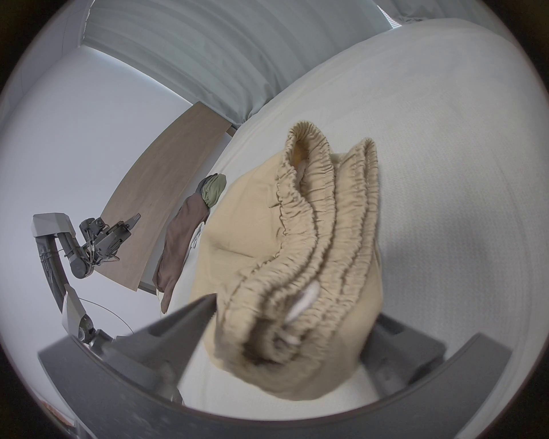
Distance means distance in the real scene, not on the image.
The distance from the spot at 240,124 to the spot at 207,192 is one hundred nine centimetres.
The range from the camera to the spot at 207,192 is forty-six centimetres.
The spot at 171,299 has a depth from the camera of thirty-five centimetres.
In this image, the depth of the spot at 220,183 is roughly forty-five centimetres.
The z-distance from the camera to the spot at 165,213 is eighty-one centimetres.
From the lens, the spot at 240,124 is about one hundred twenty centimetres away.
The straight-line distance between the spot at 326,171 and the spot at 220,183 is forty-two centimetres.
